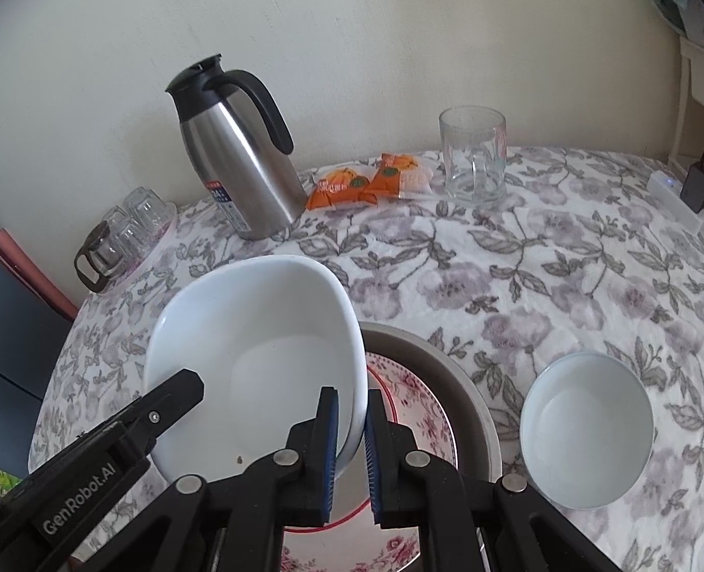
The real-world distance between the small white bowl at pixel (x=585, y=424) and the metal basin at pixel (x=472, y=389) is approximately 12 cm.
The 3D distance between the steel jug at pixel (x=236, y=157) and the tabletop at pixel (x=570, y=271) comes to 42 cm.
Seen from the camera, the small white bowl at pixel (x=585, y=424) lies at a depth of 18 cm.
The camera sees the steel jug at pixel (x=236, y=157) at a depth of 37 cm.
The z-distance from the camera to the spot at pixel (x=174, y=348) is 14 cm.
